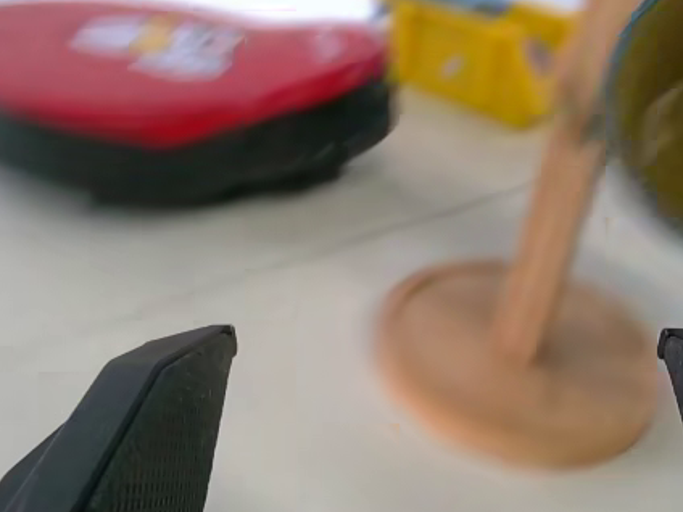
Comparing the spot at (453, 277) with the spot at (554, 232), the object at greater depth is the spot at (453, 277).
Measured from the camera, the spot at (558, 197) is 22.1 cm away.
The camera depth at the spot at (487, 97) is 53.4 cm.
Measured from the camera, the spot at (569, 165) is 21.3 cm away.
The camera is separated from the spot at (524, 361) by 26.2 cm.
The spot at (258, 171) has a depth from the camera of 35.7 cm.
The spot at (524, 361) and the spot at (258, 171) sit about 18.0 cm from each other.
